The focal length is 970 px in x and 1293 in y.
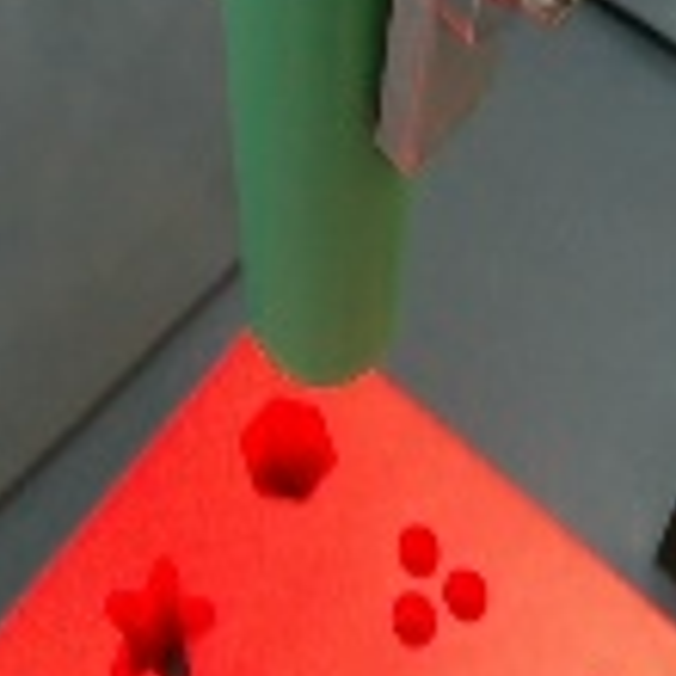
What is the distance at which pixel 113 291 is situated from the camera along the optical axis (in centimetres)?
43.4

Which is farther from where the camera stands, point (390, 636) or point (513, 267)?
point (513, 267)

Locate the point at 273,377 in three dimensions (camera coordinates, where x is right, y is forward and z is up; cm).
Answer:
(-2.6, 38.6, -1.1)

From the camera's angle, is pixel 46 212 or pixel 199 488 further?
pixel 46 212

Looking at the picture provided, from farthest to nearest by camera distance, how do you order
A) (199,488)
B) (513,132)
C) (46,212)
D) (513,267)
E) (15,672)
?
(513,132) > (513,267) > (46,212) > (199,488) > (15,672)

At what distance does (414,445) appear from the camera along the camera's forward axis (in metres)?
0.374

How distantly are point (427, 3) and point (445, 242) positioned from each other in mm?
377

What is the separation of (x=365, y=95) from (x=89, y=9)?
32.0cm

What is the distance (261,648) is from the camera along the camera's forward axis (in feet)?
1.098

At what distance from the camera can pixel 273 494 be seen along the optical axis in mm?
412

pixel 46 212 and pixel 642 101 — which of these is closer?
pixel 46 212

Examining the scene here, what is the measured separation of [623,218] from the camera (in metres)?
0.503

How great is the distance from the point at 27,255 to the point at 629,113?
0.331m

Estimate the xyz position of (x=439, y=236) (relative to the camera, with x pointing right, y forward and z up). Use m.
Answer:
(0.051, 0.492, 0.039)

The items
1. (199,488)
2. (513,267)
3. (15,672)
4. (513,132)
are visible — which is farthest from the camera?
(513,132)

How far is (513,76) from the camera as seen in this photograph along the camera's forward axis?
1.812 feet

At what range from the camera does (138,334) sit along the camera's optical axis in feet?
1.449

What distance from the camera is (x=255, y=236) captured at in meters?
0.171

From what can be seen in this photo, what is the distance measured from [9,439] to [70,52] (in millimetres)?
131

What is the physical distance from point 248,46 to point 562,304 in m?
0.361

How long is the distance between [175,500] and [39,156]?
5.37 inches

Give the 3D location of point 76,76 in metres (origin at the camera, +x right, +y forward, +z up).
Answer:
(-0.118, 0.421, 0.088)

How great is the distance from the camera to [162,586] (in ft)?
1.161
